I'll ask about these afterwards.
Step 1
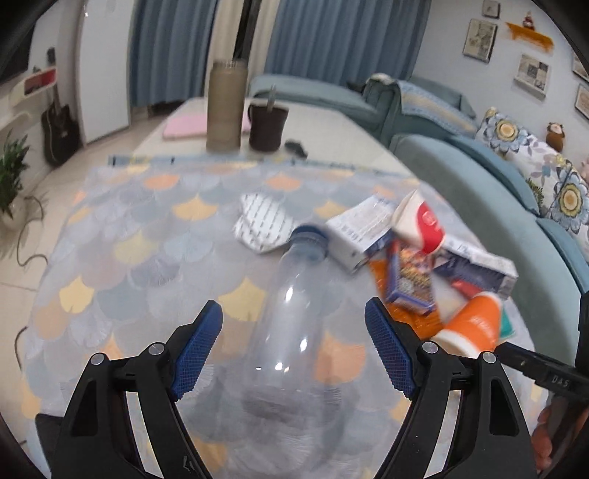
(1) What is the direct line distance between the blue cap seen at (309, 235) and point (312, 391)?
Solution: 14.1cm
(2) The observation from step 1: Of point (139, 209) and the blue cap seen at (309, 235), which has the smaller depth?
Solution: the blue cap seen at (309, 235)
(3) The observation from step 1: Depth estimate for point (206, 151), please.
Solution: 40.0cm
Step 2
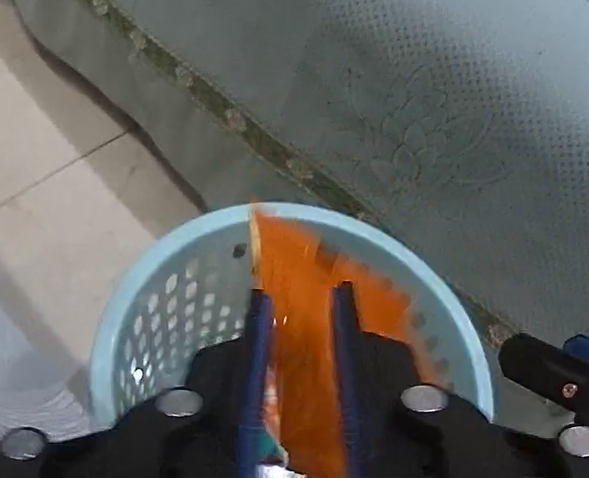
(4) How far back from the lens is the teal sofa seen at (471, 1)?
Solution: 33.0cm
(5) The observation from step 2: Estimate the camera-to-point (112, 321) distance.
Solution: 30.1cm
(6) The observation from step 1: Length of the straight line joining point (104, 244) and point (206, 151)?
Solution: 27.6cm
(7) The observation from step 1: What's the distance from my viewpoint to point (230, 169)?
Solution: 35.7cm
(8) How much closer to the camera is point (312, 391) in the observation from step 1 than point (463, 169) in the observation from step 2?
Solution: 22.0cm
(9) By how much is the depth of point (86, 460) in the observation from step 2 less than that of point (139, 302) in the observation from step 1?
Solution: 9.9cm
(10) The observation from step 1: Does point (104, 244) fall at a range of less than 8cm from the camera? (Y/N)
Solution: N
